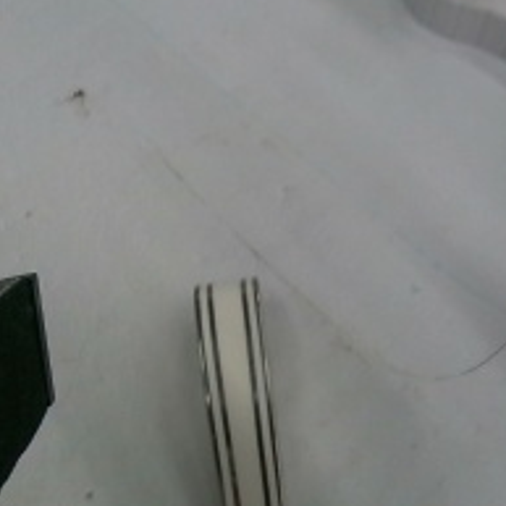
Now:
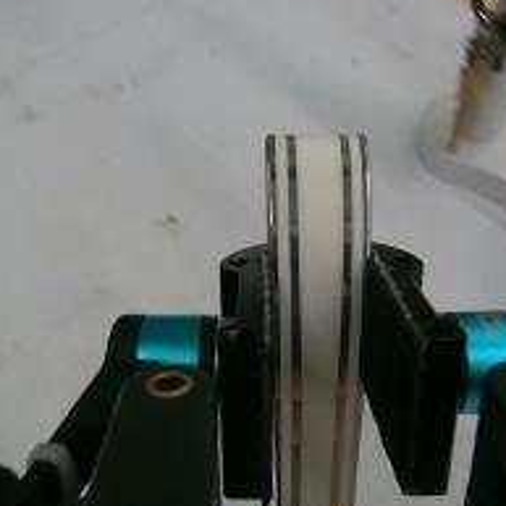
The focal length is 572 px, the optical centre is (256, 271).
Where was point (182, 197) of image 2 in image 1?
[93, 65]
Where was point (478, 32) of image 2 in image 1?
out of view
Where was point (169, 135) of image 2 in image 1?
out of view
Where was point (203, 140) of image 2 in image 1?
out of view
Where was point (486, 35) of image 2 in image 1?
out of view
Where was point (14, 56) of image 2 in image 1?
out of view
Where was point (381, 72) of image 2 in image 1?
out of view
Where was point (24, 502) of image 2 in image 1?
on the gripper
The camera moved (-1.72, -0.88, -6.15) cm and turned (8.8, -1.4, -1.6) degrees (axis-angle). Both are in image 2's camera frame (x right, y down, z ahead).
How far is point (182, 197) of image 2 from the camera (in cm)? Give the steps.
Same point in image 1: (93, 65)
Lens distortion: small
With the camera's turn undone = (93, 65) rotated by (-8.8, 1.4, 1.6) degrees = (119, 157)
Disparity in x = 119 - 182 = -63 px
Pixels from centre = 119 - 256 = -137 px
Depth = (focal length · move right - pixels from centre · move ahead) / disparity = (572 · (-1.72) - (-137) · (-6.15)) / (-63) = (-983.84 - 842.55) / (-63) = -1826.39 / (-63) = 29.0 cm
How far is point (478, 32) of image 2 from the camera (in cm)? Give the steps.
Same point in image 1: out of view, so can't triangulate
Depth by eye ≈ 22.6 cm
